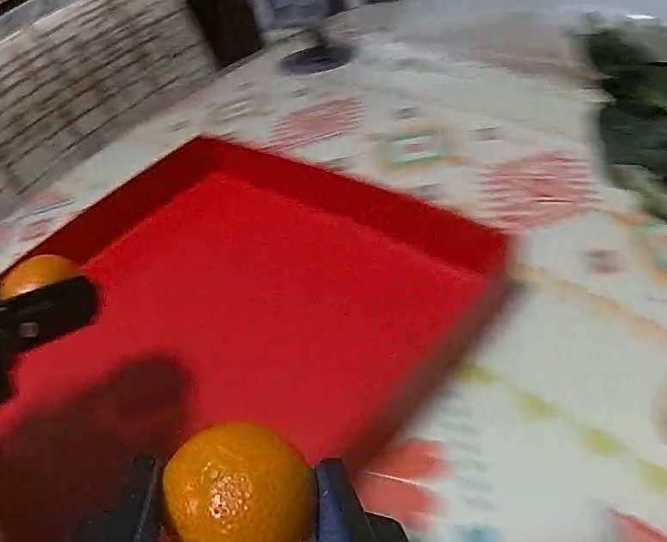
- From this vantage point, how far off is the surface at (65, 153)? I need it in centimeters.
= 61.7
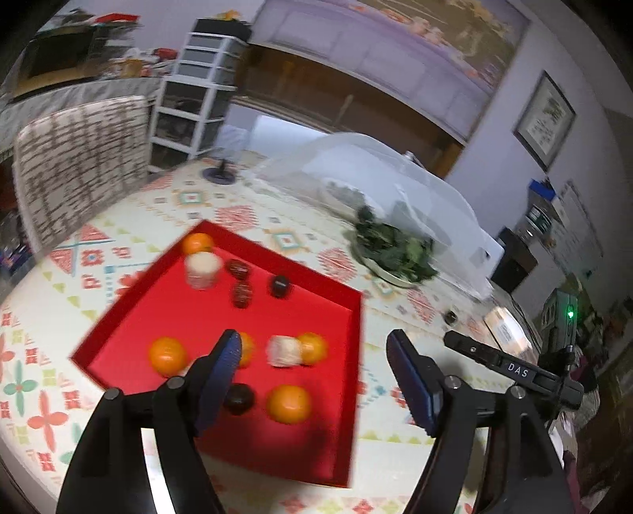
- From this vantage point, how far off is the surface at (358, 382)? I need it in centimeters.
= 20.7
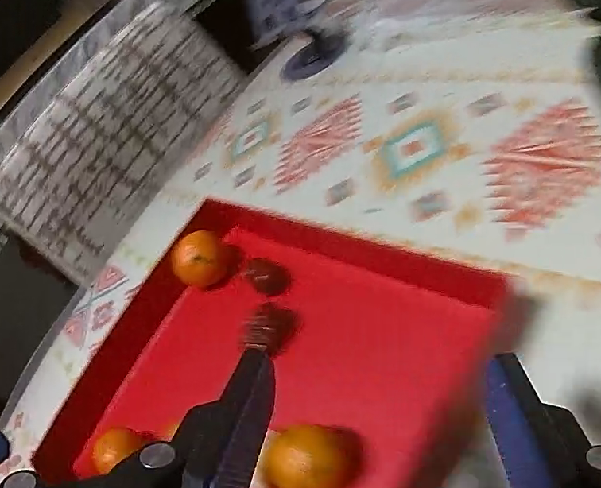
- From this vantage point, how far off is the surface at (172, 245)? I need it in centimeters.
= 32.9
